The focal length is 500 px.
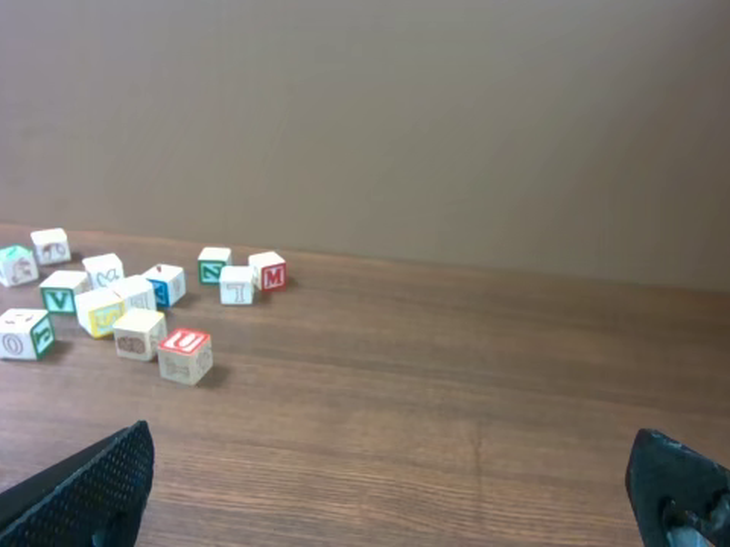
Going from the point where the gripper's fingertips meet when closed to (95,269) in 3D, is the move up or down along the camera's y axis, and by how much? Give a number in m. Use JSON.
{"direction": "up", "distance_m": 0.038}

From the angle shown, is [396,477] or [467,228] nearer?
[396,477]

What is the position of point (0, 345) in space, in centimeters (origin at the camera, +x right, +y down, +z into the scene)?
(-28.8, 5.7, 40.3)

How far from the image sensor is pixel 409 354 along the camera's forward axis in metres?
0.450

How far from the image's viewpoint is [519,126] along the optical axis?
21.78 inches

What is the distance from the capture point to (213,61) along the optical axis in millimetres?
552

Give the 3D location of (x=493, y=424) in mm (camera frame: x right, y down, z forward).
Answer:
(99, 116, 373)

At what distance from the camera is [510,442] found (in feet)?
1.166

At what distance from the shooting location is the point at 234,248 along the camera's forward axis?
639 millimetres

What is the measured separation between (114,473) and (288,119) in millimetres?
536

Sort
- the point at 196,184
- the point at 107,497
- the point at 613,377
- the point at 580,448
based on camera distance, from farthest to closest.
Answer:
the point at 196,184 → the point at 613,377 → the point at 580,448 → the point at 107,497

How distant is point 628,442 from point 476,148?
1.150 ft

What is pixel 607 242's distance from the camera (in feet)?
1.988

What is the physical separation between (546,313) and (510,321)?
0.168 feet

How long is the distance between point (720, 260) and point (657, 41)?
0.289 meters

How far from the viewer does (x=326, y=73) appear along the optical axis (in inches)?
21.56

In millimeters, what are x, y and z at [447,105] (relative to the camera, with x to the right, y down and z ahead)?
(94, -189, 550)

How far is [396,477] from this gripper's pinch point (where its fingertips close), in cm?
25.0

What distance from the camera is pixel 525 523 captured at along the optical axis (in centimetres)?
29.6

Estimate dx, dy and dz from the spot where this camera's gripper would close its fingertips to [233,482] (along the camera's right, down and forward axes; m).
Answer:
(-0.087, 0.097, 0.219)

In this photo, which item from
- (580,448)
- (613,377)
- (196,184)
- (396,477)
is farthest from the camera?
(196,184)

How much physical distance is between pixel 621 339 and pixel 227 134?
49.5 centimetres

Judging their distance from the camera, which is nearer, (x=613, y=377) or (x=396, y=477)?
(x=396, y=477)

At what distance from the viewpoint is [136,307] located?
465mm

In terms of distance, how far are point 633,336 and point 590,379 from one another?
0.111 m

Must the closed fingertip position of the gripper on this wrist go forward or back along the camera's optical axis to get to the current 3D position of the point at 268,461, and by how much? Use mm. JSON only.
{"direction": "forward", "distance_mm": 235}

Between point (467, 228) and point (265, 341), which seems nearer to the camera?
point (265, 341)
